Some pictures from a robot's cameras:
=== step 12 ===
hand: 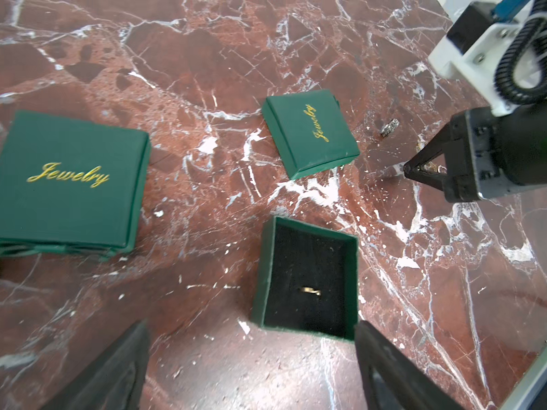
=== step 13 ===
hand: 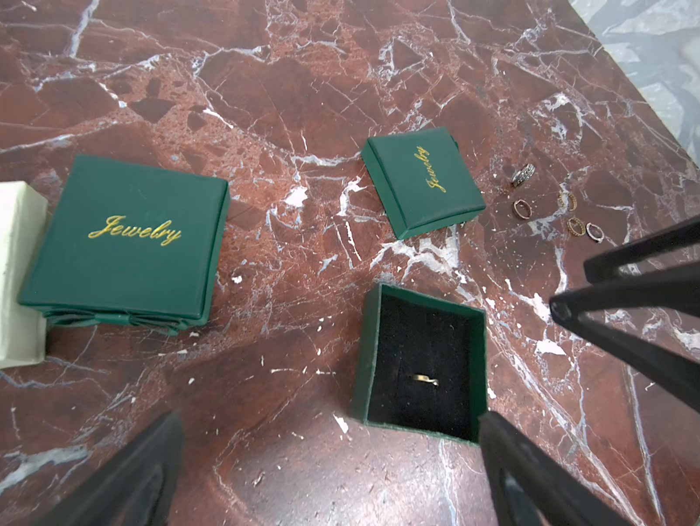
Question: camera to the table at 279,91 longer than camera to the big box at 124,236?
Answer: Yes.

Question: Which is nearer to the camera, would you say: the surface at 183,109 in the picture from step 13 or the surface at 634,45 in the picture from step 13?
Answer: The surface at 183,109 in the picture from step 13.

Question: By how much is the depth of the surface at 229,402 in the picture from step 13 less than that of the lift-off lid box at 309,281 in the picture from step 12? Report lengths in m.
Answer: 0.030 m.

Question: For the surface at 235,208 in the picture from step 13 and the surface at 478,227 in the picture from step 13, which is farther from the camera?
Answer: The surface at 478,227 in the picture from step 13.

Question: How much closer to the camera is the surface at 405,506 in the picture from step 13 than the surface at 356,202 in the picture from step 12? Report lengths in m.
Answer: 0.080 m.

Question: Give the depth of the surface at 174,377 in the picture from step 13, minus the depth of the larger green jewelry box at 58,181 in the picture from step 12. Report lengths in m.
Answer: 0.032 m.

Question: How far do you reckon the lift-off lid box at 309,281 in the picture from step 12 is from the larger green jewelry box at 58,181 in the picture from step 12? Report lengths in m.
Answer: 0.200 m.

